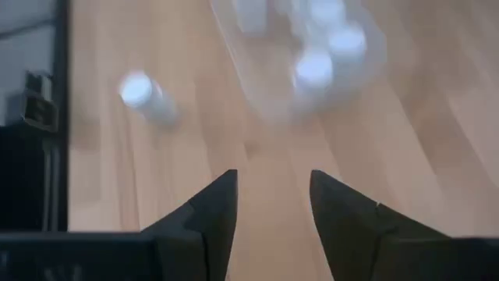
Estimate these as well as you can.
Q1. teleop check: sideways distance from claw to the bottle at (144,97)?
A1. Left: 4.7 in.

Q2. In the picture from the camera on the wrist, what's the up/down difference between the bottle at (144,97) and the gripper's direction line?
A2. Up: 0.2 in.

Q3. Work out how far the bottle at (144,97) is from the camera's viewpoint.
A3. 10.3 in.

